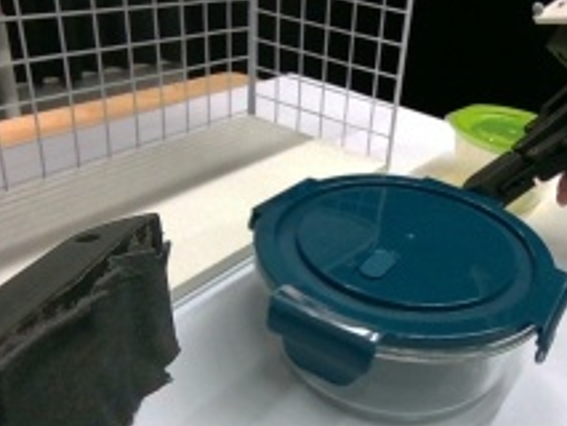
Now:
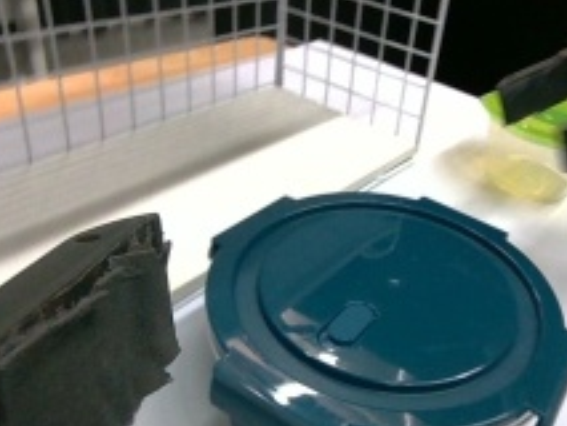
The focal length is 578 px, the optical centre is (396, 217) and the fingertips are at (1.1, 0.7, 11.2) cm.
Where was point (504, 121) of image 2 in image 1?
[471, 136]
